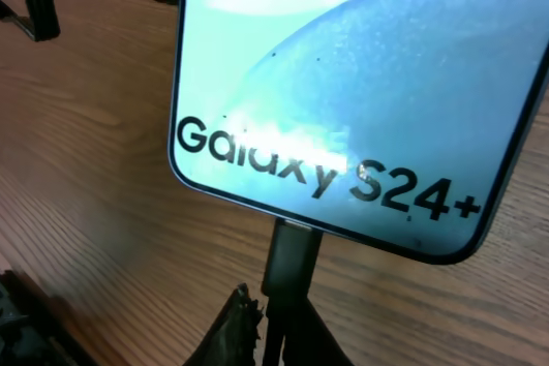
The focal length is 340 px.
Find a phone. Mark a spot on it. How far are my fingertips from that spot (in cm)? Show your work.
Where the fingertips would meet: at (276, 307), depth ≈ 9.5 cm
Phone: at (355, 102), depth ≈ 6.6 cm
Forward = object depth − fingertip depth = 6.6 − 9.5 = -2.9 cm
Right of the fingertips ≈ 1.5 cm
Down from the fingertips ≈ -5.1 cm
Straight-line distance = √(forward² + right² + down²) = √((-2.9)² + 1.5² + (-5.1)²) = 6.1 cm
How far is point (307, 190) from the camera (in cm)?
7.3
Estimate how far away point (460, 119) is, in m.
0.06
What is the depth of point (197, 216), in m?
0.29
